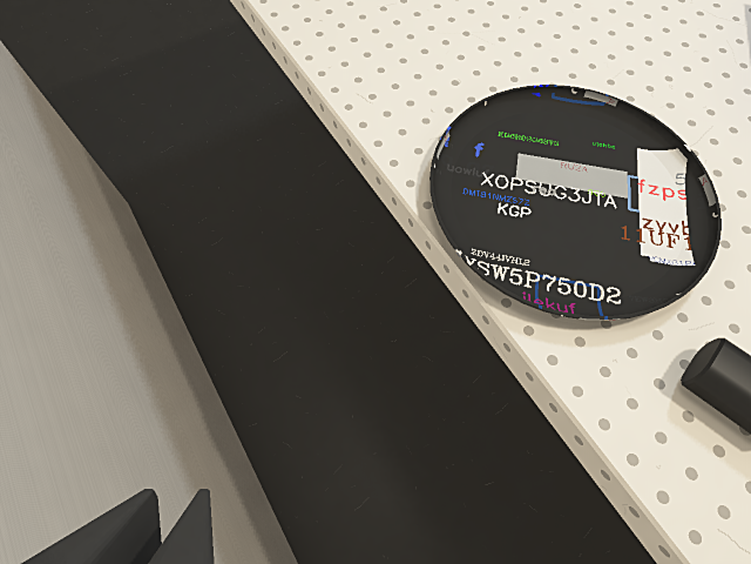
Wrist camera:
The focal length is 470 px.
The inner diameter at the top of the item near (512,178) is 18 centimeters.
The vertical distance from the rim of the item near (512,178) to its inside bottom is 1 centimeter.
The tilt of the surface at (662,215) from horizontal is 0 degrees.
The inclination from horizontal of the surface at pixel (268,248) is 0 degrees.
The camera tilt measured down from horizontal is 64 degrees.
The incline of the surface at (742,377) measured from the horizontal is 1 degree.
